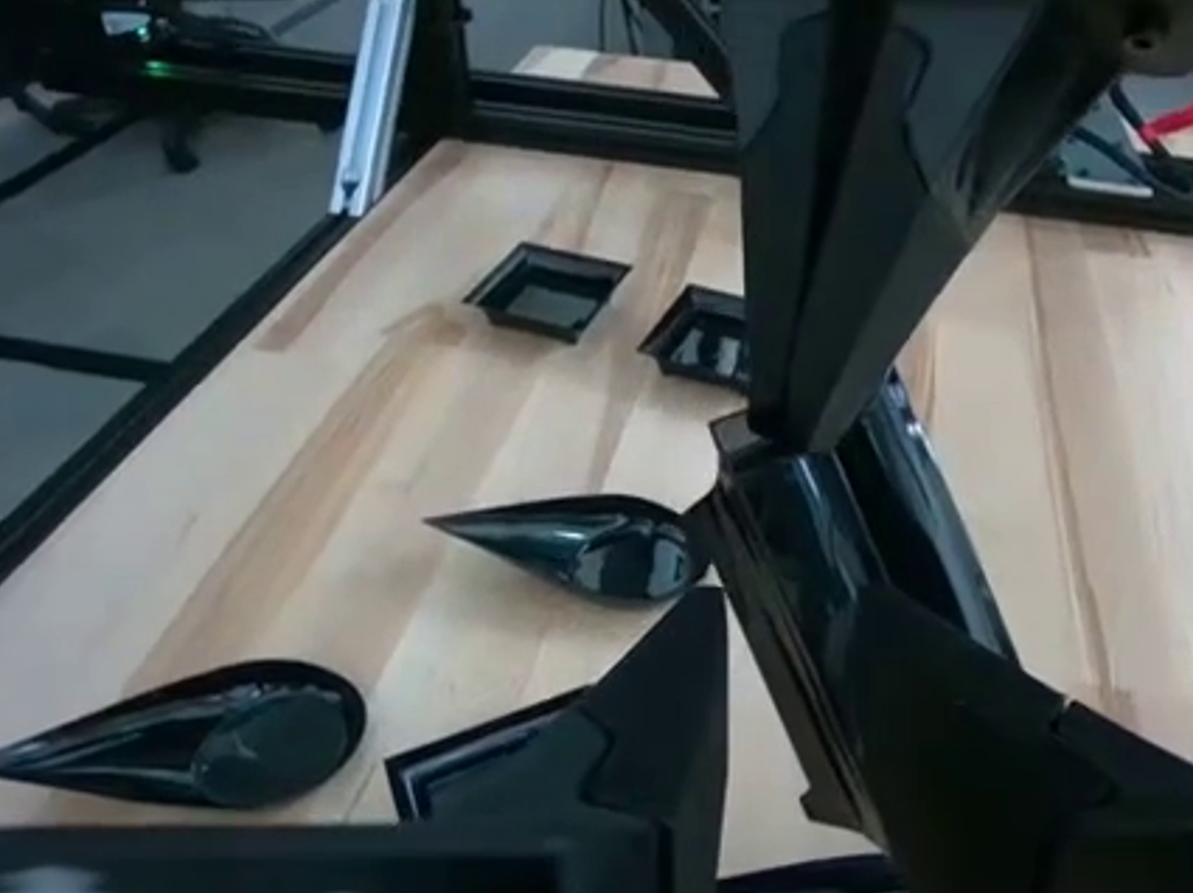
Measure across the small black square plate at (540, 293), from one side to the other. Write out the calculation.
Actual span ~ 5.8 cm
Edge pixels: (488, 275), (602, 305)
Apparent span = sqrt((602 - 488)**2 + (305 - 275)**2) = 118 px
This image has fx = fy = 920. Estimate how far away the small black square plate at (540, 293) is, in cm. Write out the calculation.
Depth = focal length * actual span / apparent span = 920 * 5.8 / 118 = 45.2 cm
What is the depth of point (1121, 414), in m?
0.42
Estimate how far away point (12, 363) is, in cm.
172.0
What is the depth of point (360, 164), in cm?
51.6
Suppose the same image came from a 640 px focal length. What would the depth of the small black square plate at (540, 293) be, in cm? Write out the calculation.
Depth = focal length * actual span / apparent span = 640 * 5.8 / 118 = 31.5 cm
